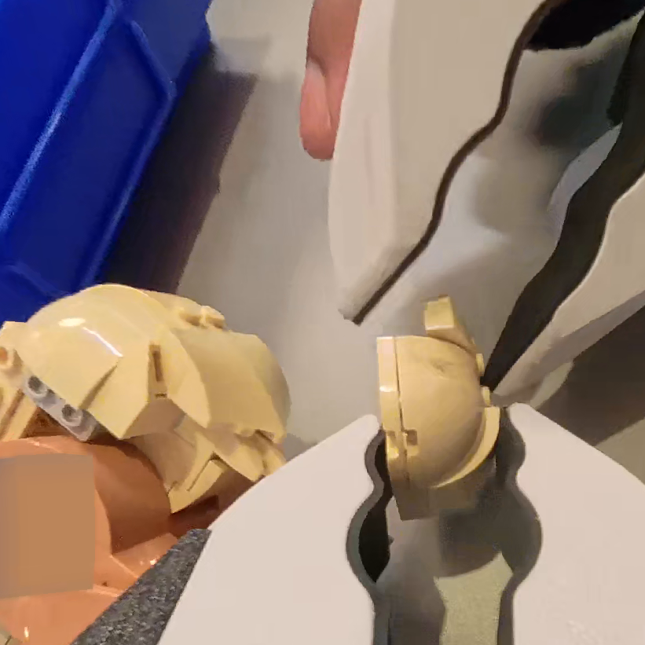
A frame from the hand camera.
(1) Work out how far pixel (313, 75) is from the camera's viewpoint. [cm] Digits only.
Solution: 13.4
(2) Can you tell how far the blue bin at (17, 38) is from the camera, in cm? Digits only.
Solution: 17.3
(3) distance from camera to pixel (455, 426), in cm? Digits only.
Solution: 11.0
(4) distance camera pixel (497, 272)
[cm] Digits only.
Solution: 18.7
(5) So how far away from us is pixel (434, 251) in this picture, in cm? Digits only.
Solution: 19.8
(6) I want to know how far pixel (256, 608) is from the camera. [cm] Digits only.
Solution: 7.8
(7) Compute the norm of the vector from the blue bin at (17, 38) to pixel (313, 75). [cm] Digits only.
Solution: 7.6
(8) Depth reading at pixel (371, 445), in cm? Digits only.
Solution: 11.2
